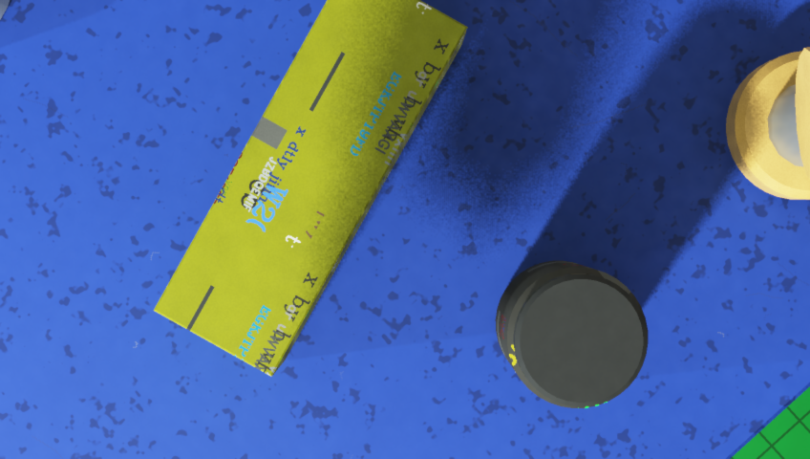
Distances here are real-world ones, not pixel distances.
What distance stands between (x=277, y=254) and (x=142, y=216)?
0.399 feet

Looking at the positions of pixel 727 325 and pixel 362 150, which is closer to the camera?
pixel 362 150

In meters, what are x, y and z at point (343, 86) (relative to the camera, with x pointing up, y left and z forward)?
(0.062, 0.027, 0.892)

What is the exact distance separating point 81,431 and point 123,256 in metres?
0.09

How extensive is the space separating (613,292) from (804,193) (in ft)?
0.49

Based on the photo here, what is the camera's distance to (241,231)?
89.2cm

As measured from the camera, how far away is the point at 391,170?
3.236 ft

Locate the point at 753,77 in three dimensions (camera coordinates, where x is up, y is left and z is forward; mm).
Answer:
(71, -163, 957)

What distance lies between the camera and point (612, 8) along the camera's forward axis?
98.8 centimetres

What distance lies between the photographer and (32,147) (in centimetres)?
98.9

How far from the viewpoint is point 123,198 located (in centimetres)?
98.9

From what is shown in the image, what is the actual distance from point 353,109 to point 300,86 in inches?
1.00

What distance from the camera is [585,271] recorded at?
870mm

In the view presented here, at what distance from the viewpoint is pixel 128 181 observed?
0.99 m

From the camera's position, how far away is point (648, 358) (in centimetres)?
99.0

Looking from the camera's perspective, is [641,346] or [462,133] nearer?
[641,346]
